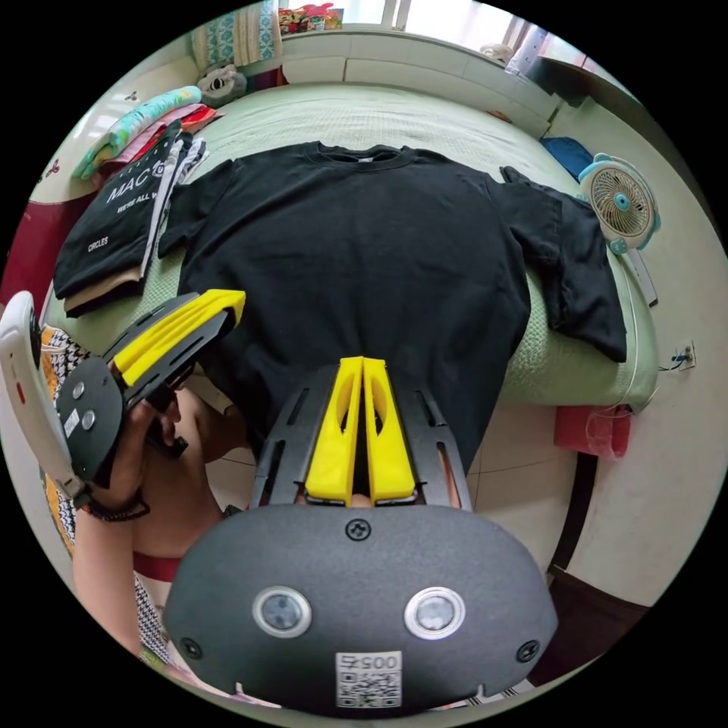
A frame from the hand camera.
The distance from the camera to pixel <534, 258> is 0.247 m.
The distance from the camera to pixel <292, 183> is 0.274 m.
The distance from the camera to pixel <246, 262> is 0.247 m.
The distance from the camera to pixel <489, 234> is 0.268 m.
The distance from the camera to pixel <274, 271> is 0.246 m.
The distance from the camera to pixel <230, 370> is 0.245 m.
